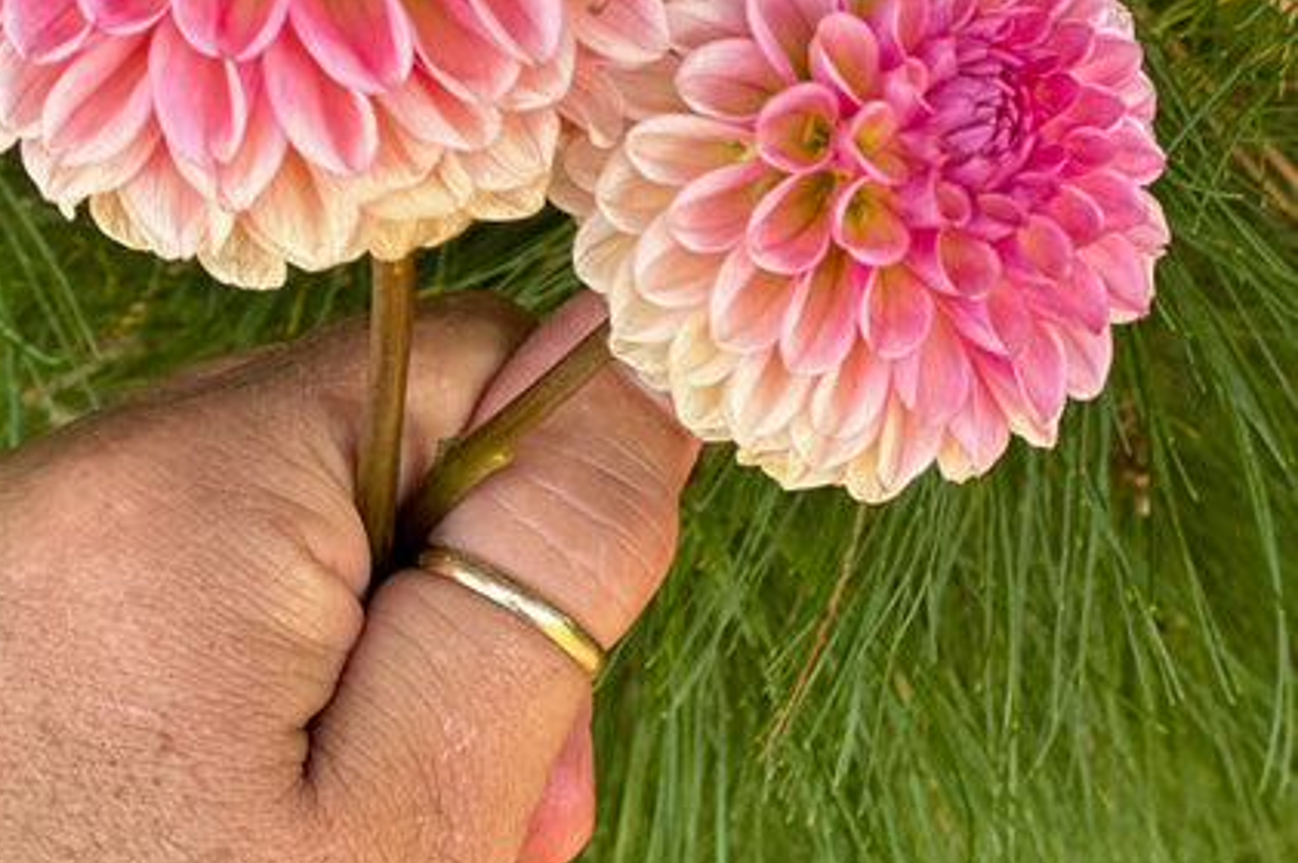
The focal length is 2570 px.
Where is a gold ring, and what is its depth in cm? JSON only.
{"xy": [516, 602], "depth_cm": 30.9}
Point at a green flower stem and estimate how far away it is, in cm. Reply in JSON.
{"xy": [386, 402], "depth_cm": 29.3}
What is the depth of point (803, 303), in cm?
26.3
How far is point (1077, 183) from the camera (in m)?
0.269
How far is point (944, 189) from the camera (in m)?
0.258
